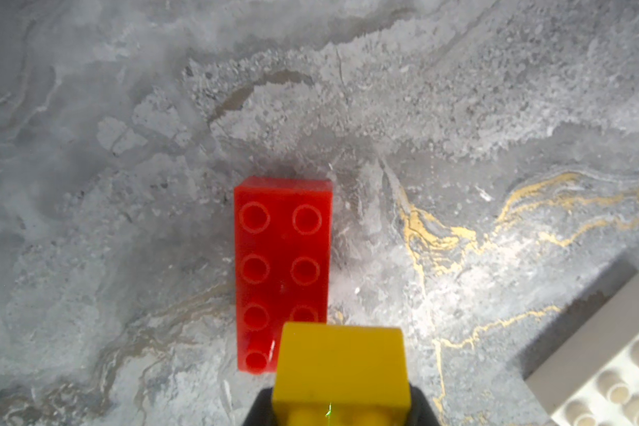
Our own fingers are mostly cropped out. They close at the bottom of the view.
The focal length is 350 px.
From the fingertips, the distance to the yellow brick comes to 17 mm.
